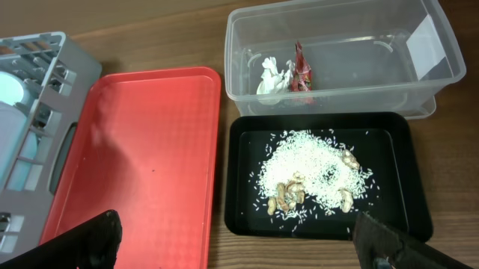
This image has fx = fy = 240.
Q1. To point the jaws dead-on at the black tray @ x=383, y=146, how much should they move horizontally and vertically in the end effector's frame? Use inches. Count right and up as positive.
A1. 9.1, -4.2

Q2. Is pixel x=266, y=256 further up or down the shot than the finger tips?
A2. down

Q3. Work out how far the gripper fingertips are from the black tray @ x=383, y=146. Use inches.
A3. 14.7

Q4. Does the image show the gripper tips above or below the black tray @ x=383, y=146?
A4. below

